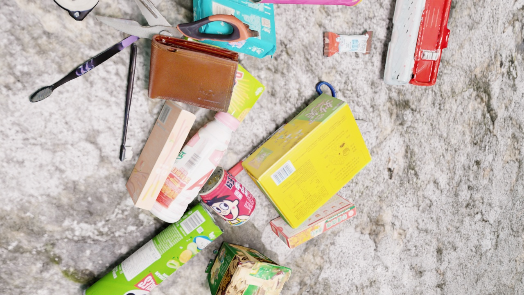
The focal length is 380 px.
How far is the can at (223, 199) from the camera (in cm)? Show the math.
Endpoints: (207, 180), (249, 217)
Actual span ≈ 9.8 cm
Span in the image = √((249 - 207)² + (217 - 180)²) = 56 px
Depth = focal length · actual span / span in the image = 380 · 9.8 / 56 = 66.5 cm
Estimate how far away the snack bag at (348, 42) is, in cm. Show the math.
Endpoints: (323, 44), (371, 43)
Actual span ≈ 9.0 cm
Span in the image = √((371 - 323)² + (44 - 43)²) = 48 px
Depth = focal length · actual span / span in the image = 380 · 9.0 / 48 = 71.2 cm
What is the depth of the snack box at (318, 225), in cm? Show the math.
Endpoints: (277, 236), (348, 201)
Actual span ≈ 15.8 cm
Span in the image = √((348 - 277)² + (236 - 201)²) = 79 px
Depth = focal length · actual span / span in the image = 380 · 15.8 / 79 = 76.0 cm
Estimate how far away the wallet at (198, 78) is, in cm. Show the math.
Endpoints: (150, 63), (235, 80)
Actual span ≈ 12.4 cm
Span in the image = √((235 - 150)² + (80 - 63)²) = 87 px
Depth = focal length · actual span / span in the image = 380 · 12.4 / 87 = 54.2 cm
